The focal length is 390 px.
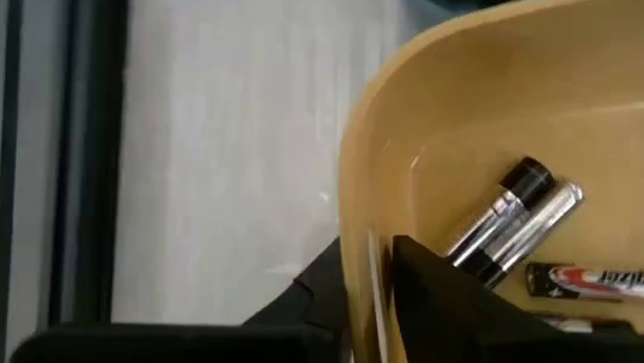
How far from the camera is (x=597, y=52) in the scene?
91 mm

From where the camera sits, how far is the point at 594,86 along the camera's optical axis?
0.343ft

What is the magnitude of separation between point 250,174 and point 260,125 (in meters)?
0.02

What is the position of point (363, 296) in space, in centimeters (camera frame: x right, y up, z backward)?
(0.8, -2.4, -7.9)

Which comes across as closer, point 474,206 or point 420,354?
point 420,354

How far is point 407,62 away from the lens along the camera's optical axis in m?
0.08

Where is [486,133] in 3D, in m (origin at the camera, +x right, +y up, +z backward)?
(0.051, 0.015, -0.119)

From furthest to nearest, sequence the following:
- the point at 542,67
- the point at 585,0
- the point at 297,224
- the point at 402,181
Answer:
the point at 297,224 > the point at 402,181 > the point at 542,67 > the point at 585,0

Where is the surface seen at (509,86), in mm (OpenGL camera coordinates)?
(51, 26, -104)

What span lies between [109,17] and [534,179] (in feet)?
0.58

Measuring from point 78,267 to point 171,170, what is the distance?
2.16 inches

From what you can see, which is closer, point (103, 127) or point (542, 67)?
point (542, 67)

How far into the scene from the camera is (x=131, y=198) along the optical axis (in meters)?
0.16

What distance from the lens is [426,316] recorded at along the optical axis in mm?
73

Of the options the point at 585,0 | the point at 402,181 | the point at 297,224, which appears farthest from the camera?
the point at 297,224

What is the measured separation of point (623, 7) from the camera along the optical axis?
0.08 m

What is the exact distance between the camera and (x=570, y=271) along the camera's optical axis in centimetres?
11.2

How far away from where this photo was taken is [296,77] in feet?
0.49

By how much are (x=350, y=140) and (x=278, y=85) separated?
0.251 feet

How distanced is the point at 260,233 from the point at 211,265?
0.081 feet

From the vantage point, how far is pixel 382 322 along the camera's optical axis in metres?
0.09

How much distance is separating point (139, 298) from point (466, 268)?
0.13m

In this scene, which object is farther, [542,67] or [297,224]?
[297,224]
